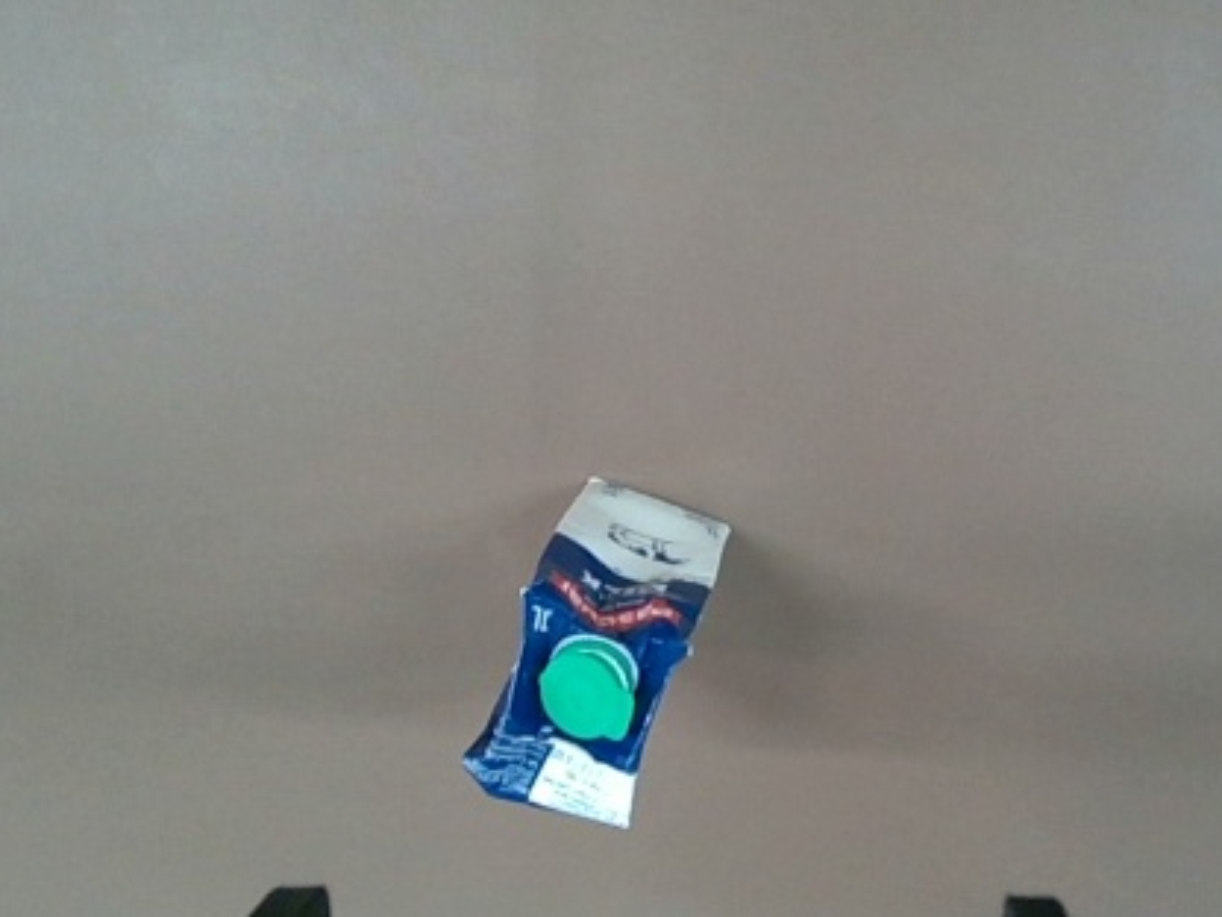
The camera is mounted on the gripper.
What does the green cap measure across in millimeters?
33
